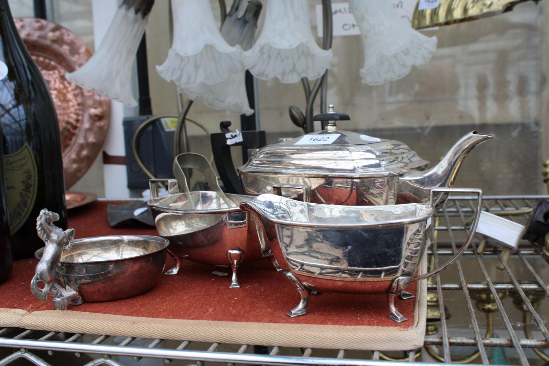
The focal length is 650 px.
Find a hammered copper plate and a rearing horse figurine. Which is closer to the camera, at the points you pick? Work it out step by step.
Hammered copper plate: at (67, 95), depth ~ 86.2 cm
Rearing horse figurine: at (51, 261), depth ~ 39.7 cm
Depths: 39.7 < 86.2
Closer: rearing horse figurine
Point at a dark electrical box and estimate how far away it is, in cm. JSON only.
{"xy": [149, 149], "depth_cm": 80.7}
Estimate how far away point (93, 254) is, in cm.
46.2
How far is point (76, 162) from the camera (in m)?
0.851
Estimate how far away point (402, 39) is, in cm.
54.8
